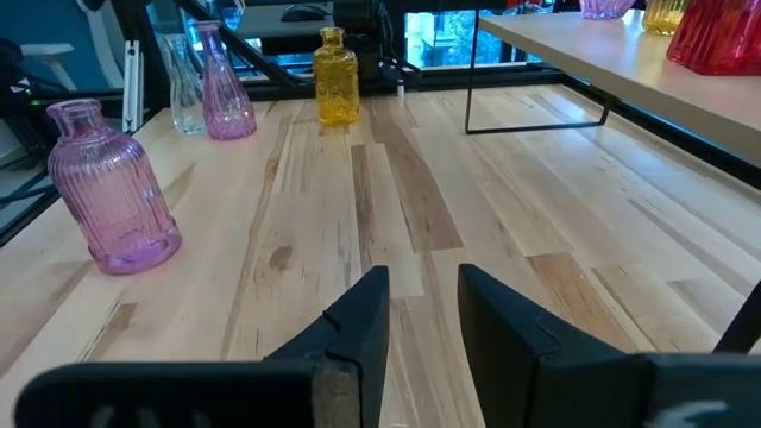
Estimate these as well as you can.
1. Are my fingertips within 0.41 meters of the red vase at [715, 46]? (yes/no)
Yes
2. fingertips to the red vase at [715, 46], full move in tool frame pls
Right by 0.174 meters; up by 0.069 meters; forward by 0.140 meters
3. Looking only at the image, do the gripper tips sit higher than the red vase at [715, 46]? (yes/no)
No
